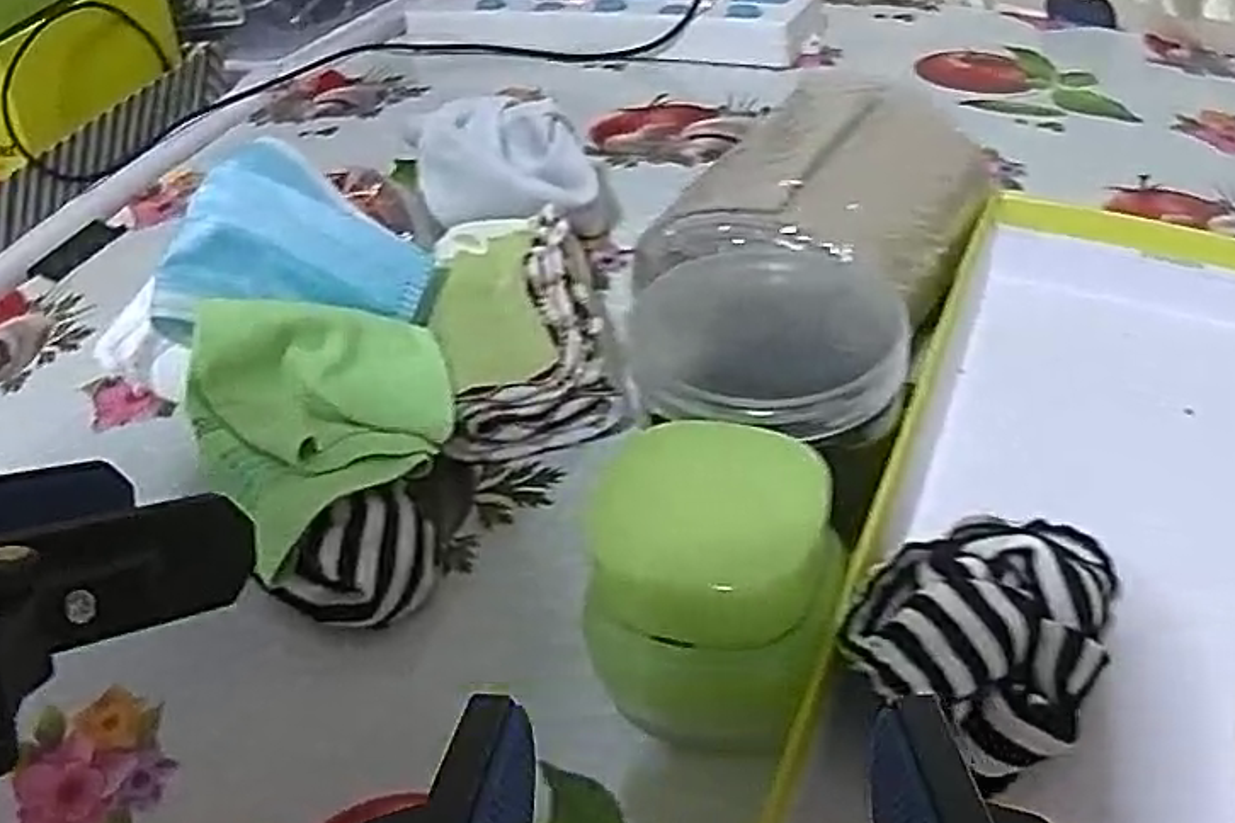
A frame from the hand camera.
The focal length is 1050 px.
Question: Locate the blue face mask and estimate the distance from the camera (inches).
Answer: <293, 259>, 12 in

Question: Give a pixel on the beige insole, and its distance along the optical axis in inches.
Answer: not in this picture

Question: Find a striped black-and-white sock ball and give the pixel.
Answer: <987, 641>

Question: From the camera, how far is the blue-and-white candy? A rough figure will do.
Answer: not in view

